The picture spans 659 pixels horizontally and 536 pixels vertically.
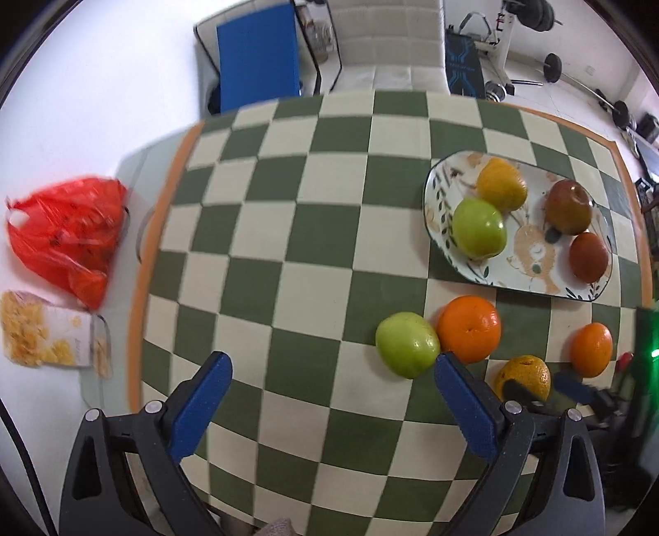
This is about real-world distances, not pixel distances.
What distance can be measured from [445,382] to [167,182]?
0.501 m

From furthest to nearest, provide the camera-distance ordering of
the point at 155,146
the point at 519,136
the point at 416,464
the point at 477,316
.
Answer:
1. the point at 155,146
2. the point at 519,136
3. the point at 416,464
4. the point at 477,316

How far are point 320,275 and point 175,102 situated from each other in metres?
0.870

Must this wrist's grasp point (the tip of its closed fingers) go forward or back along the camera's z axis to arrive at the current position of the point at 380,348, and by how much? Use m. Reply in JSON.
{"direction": "forward", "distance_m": 0.077}

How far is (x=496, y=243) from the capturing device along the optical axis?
18.8 cm

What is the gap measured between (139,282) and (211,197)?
19.9 centimetres

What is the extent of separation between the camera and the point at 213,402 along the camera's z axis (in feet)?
0.282

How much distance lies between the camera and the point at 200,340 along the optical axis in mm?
293

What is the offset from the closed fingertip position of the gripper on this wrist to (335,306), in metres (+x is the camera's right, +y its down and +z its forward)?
(0.004, -0.008, 0.131)

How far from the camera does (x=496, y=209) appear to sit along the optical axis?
0.208m

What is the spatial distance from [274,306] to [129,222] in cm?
39.6

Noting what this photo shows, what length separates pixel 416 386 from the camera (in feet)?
0.748

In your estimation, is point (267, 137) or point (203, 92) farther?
point (203, 92)

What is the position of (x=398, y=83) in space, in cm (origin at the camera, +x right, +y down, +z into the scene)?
(22.8, -67.5, 65.0)

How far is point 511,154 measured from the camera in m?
0.242

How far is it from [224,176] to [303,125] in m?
0.140

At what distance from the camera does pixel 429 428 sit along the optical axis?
0.708ft

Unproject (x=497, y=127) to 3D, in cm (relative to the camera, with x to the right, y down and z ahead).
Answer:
(23.6, -21.8, 25.2)

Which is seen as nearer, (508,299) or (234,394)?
(508,299)

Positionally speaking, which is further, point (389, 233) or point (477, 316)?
point (389, 233)

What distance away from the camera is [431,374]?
22.7 centimetres

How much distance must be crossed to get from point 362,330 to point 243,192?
23.9cm

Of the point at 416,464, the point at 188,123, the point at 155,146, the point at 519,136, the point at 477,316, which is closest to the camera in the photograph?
the point at 477,316

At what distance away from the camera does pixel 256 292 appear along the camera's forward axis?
285mm

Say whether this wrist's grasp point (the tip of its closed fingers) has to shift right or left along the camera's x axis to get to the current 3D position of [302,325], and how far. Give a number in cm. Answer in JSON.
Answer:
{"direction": "left", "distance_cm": 3.1}

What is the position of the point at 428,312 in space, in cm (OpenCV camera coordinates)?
(9.7, 3.2, 23.9)

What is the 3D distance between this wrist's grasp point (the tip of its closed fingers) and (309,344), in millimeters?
136
